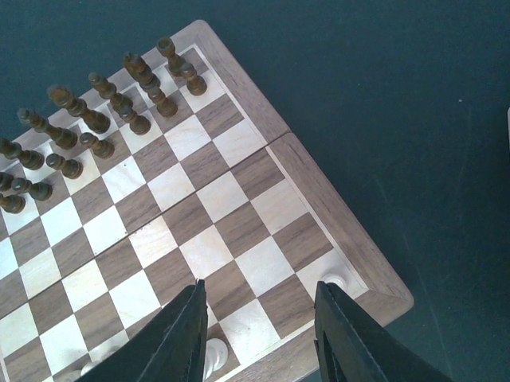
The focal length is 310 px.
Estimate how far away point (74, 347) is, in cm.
22.0
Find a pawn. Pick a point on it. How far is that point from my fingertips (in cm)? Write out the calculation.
Where the fingertips would meet: at (260, 300), depth ≈ 9.6 cm
Pawn: at (72, 167), depth ≈ 25.0 cm
Ahead = object depth − fingertip depth = 25.0 − 9.6 = 15.4 cm
Right of the fingertips ≈ -14.8 cm
Down from the fingertips ≈ -5.3 cm
Straight-line distance = √(ahead² + right² + down²) = √(15.4² + (-14.8)² + (-5.3)²) = 22.0 cm
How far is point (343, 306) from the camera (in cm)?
7.4
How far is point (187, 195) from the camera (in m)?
0.23
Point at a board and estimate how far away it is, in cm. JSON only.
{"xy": [217, 196], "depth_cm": 23.0}
